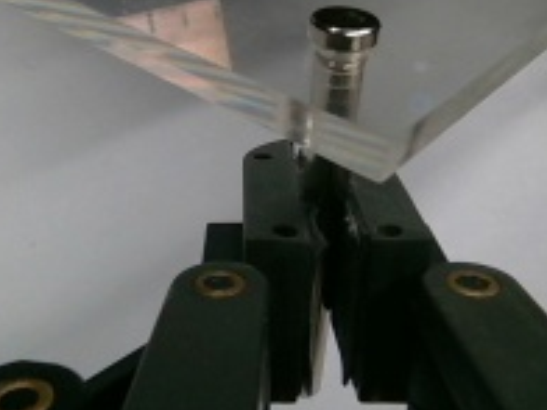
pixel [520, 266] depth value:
8.8 in.
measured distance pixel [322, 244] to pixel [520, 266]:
6.4 in.
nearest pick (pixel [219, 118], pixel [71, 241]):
Pixel [71, 241].
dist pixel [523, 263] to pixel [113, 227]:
5.8 in.
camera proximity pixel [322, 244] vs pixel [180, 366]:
Pixel [180, 366].
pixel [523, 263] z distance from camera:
8.9 in.
